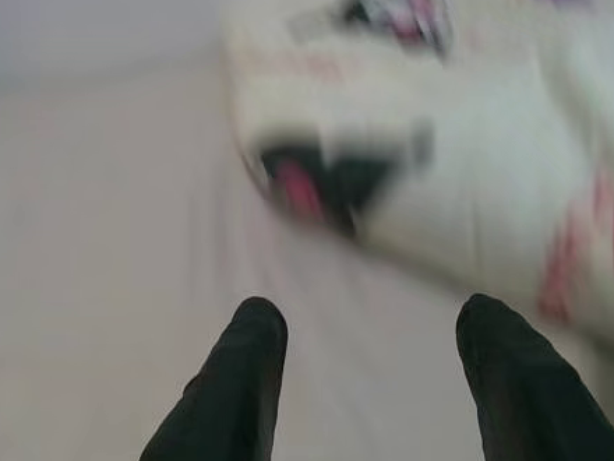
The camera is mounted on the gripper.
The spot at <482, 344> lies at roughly 8.9 cm from the camera.
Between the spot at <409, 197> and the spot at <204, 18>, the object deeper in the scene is the spot at <204, 18>.
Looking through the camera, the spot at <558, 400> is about 7.0 cm away.
